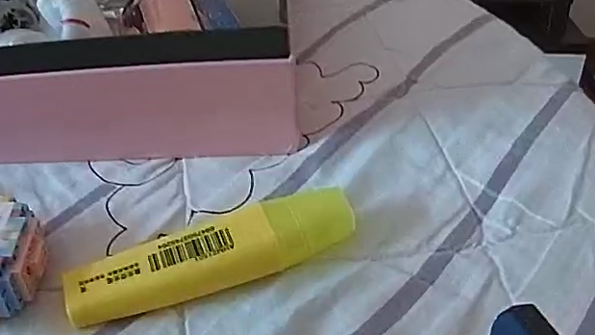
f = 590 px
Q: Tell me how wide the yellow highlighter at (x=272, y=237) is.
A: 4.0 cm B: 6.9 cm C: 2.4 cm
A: C
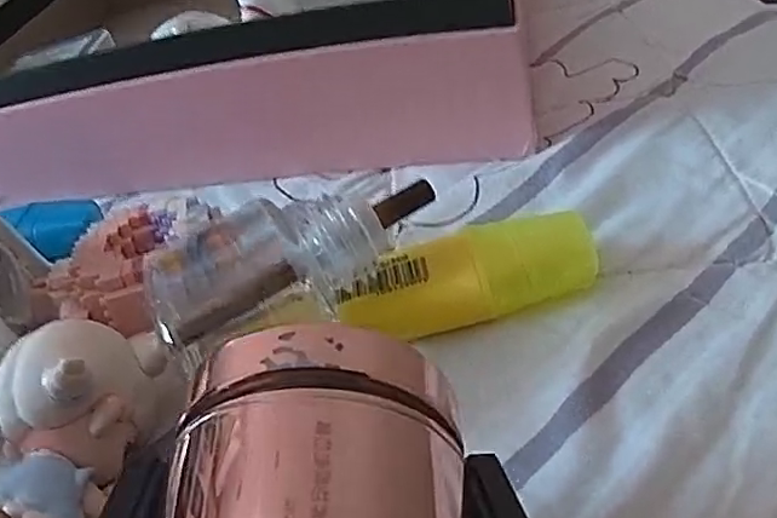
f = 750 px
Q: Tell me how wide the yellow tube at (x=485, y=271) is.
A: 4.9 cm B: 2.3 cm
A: B
